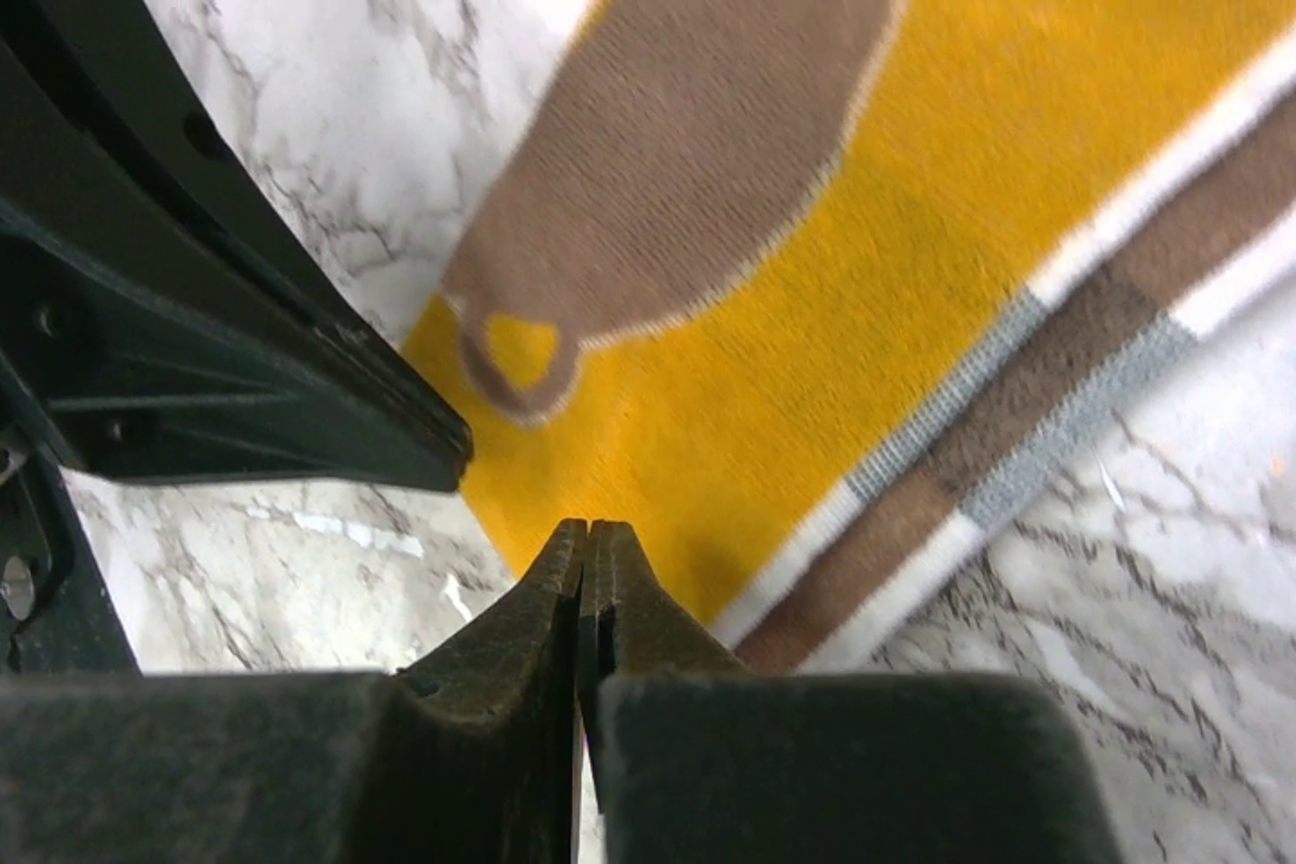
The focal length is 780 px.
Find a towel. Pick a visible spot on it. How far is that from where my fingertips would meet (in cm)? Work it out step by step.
Where the fingertips would meet: at (594, 534), depth ≈ 14.9 cm
Towel: at (870, 225), depth ≈ 14.4 cm
Ahead = object depth − fingertip depth = 14.4 − 14.9 = -0.5 cm
Right of the fingertips ≈ 5.1 cm
Down from the fingertips ≈ -5.7 cm
Distance = √(ahead² + right² + down²) = √((-0.5)² + 5.1² + (-5.7)²) = 7.7 cm
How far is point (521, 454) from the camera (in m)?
0.20
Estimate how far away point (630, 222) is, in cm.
16.9
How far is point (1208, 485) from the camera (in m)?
0.13
